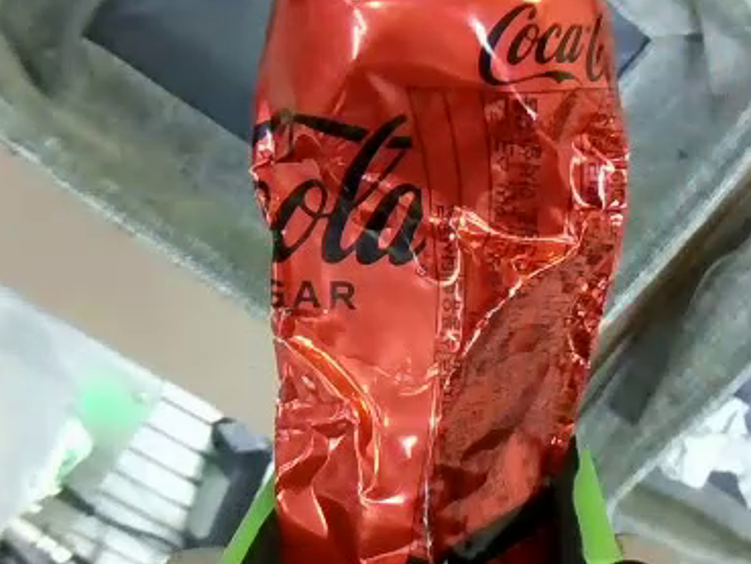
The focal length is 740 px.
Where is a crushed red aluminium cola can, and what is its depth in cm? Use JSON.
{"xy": [438, 290], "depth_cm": 9.8}
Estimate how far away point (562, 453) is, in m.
0.122
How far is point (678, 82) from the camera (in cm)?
32.0
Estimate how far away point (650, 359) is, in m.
0.372
